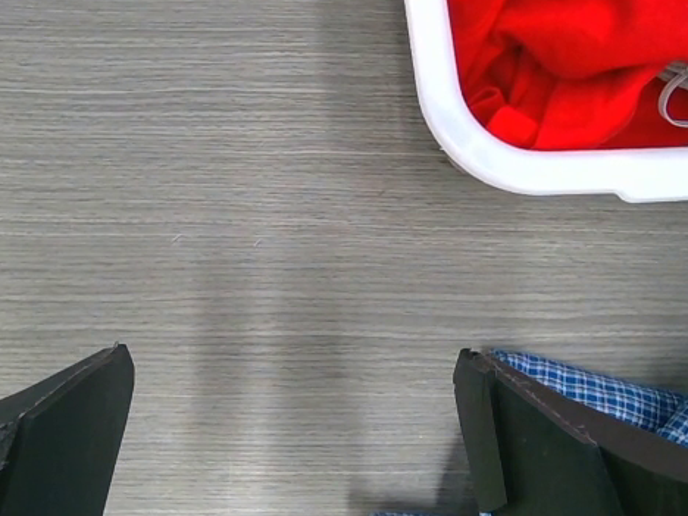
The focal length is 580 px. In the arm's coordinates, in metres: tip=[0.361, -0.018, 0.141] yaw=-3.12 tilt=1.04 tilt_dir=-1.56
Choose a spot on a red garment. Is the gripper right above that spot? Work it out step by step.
Red garment: at (569, 30)
Where the gripper would land: (292, 375)
Gap right in the image ≈ 0.095 m
Gap up in the image ≈ 0.117 m
Image right, in the arm's axes = (cos(yaw), sin(yaw)) = (cos(-3.12), sin(-3.12)) = (-1.000, -0.022)
Image up, in the arm's axes = (-sin(yaw), cos(yaw)) = (0.022, -1.000)
Move = gap right · image right + gap up · image up = 0.095 · (-1.000, -0.022) + 0.117 · (0.022, -1.000) = (-0.092, -0.119) m
Goal = tip + move = (0.361, -0.018) + (-0.092, -0.119) = (0.269, -0.137) m
Distance to move = √((-0.092)² + (-0.119)²) = 0.150 m
Lined up (within 0.02 m)? 0.150 ≥ 0.02, so no
